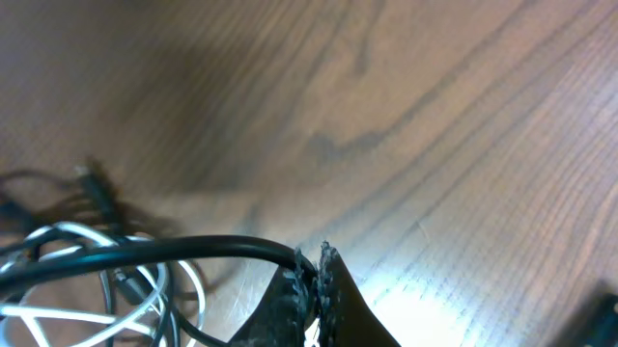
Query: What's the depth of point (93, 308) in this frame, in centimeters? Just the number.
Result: 17.2
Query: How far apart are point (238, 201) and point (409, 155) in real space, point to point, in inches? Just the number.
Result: 4.2
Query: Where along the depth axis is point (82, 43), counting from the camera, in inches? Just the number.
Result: 7.0
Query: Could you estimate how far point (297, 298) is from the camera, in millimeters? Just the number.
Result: 73
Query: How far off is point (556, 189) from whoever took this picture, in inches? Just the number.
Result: 7.8
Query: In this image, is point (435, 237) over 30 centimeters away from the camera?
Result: no
